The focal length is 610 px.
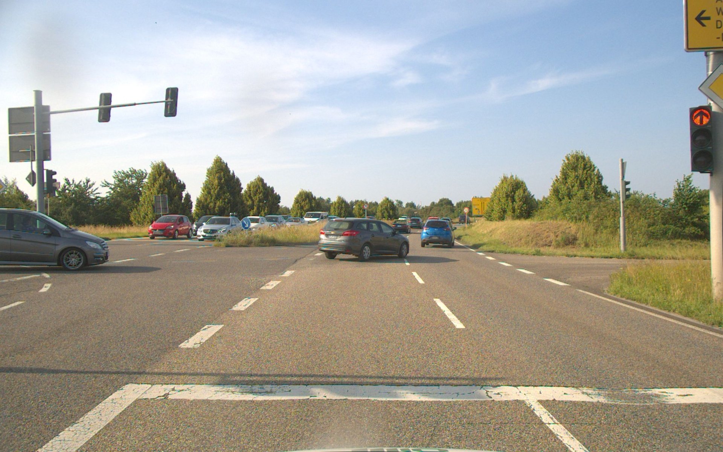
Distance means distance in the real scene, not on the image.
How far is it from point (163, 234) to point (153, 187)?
33.3m

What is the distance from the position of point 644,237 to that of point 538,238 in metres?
5.45

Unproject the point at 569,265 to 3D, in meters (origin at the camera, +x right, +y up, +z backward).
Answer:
(7.10, -1.44, -21.38)

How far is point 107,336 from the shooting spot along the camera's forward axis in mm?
7738

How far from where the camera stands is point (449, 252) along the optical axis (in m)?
29.0

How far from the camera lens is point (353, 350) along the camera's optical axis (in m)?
7.15

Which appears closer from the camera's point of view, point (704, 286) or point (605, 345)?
point (605, 345)

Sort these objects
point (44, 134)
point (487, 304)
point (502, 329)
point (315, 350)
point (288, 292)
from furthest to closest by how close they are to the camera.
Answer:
1. point (44, 134)
2. point (288, 292)
3. point (487, 304)
4. point (502, 329)
5. point (315, 350)

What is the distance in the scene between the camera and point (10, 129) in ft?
103

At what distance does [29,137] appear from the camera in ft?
102

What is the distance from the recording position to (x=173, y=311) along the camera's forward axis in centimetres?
982

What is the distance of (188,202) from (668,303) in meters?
64.4

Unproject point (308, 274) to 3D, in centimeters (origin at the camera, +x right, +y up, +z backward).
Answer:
(-161, -134, -1650)

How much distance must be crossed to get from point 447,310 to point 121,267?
11.6 m

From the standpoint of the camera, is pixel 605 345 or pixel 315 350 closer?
pixel 315 350

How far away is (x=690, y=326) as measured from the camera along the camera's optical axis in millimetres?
9249

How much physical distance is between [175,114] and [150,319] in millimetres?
22882

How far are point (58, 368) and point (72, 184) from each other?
79.5m

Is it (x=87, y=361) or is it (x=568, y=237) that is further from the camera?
(x=568, y=237)

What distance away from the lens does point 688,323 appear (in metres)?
9.46

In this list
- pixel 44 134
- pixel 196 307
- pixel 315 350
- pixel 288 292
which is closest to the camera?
pixel 315 350

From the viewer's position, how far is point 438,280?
50.8 feet

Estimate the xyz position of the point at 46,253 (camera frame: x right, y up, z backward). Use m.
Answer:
(-8.48, -0.79, -16.04)
